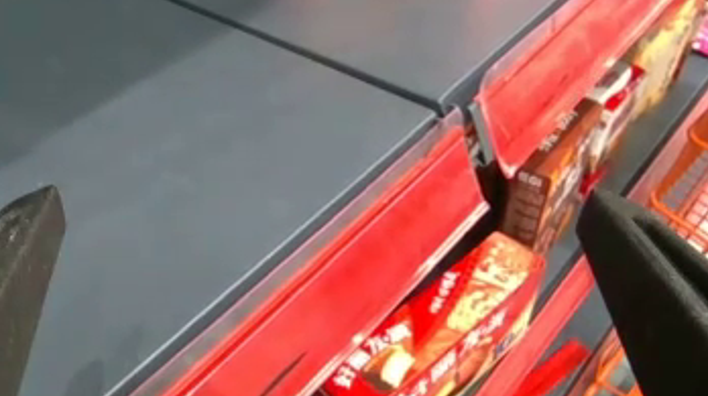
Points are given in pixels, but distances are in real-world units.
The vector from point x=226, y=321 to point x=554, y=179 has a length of 47.2 cm.
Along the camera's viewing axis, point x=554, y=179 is 61.2 cm out.
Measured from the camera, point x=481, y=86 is 26.0 cm away.
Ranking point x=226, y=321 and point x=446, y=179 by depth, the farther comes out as point x=446, y=179.
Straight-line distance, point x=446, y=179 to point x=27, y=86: 17.8 cm.
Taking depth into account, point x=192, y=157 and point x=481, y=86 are 11.0 cm apart.
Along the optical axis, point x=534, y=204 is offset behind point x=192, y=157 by 38.4 cm.
